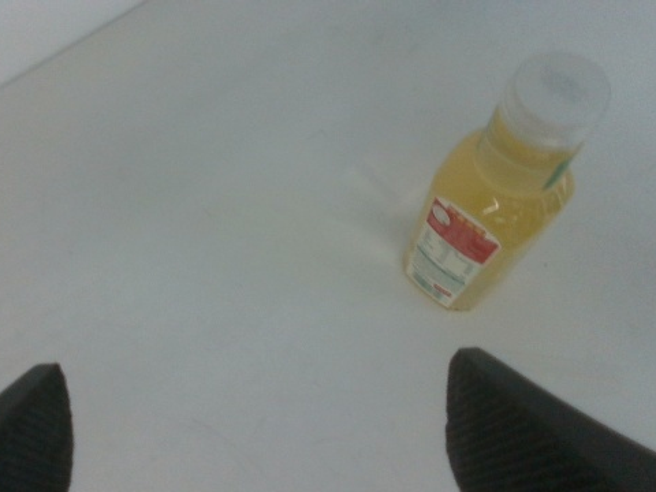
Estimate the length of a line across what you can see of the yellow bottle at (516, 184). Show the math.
True size ≈ 5.6 cm
Edges: (461, 140), (555, 215)
Apparent size = √((555 - 461)² + (215 - 140)²) = 120 px
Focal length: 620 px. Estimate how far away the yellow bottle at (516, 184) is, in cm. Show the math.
Depth = focal length × true size / apparent size = 620 × 5.6 / 120 = 28.9 cm
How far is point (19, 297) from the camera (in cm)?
46.8
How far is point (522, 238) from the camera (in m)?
0.303
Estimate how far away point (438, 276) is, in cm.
38.6
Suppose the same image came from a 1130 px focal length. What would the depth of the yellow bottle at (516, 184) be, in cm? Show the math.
Depth = focal length × true size / apparent size = 1130 × 5.6 / 120 = 52.7 cm
